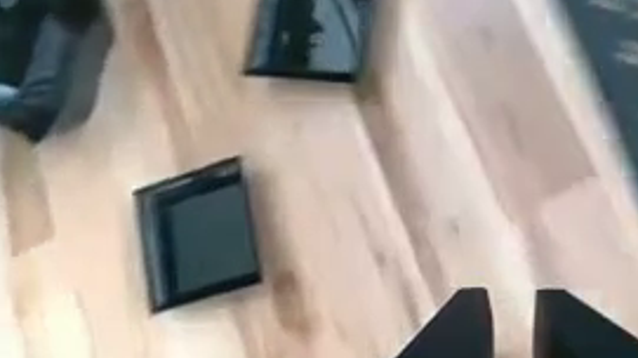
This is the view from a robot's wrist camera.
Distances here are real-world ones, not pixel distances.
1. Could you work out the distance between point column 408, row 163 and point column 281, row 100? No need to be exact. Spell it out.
eight centimetres
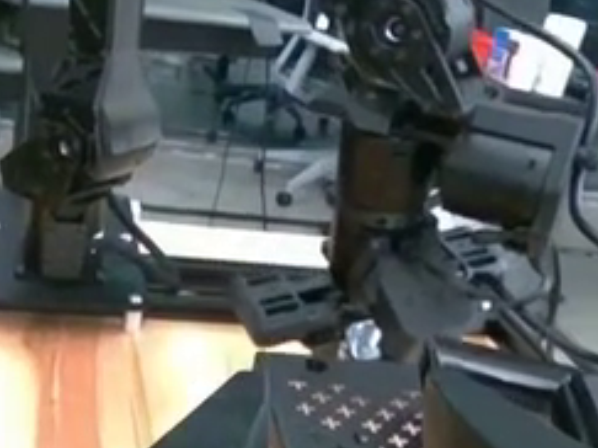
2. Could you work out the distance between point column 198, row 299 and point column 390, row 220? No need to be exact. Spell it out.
twenty-one centimetres
